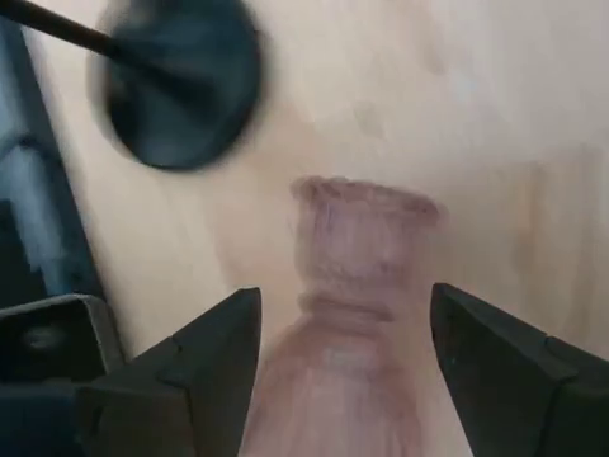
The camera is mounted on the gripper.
What's the z-distance of the spot at (22, 43) from the camera (centimetres)? Return JSON.
=> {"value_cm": 16.9}
Camera-to-spot at (150, 257) range (centimetres)? Return JSON.
=> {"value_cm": 15.2}
Compared with the holder @ (359, 292), is the spot at (126, 45) farther from the camera? Return JSON.
=> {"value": true}
Which has more distance from the camera: the spot at (95, 93) or the spot at (489, 297)? Return JSON.
=> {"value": "spot at (95, 93)"}
From the camera's point of view, is the spot at (519, 177) more than 20 cm away? Return JSON.
=> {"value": false}
What is the depth value of the spot at (216, 415) (centimetres)? Return JSON.
=> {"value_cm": 6.6}
what's the real distance the holder @ (359, 292) to the spot at (95, 93)
[centimetres] Return JSON.
=> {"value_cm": 12.3}
How far apart are the spot at (489, 297) and the spot at (22, 43) in real space, point to point (centimetres)? Return JSON.
=> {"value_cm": 19.9}
